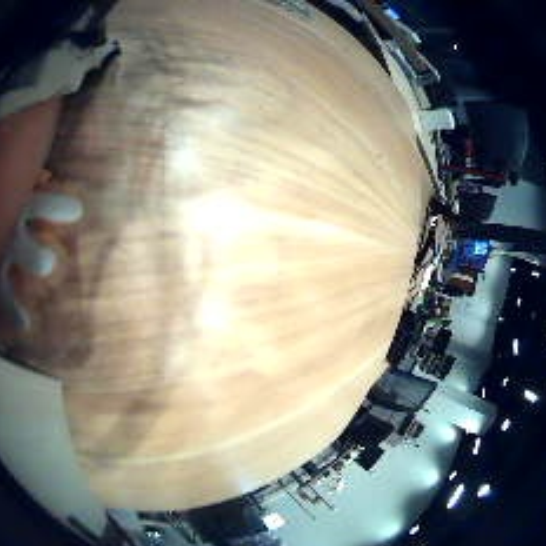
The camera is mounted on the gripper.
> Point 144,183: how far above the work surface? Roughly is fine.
approx. 0 millimetres
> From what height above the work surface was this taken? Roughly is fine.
approx. 65 millimetres
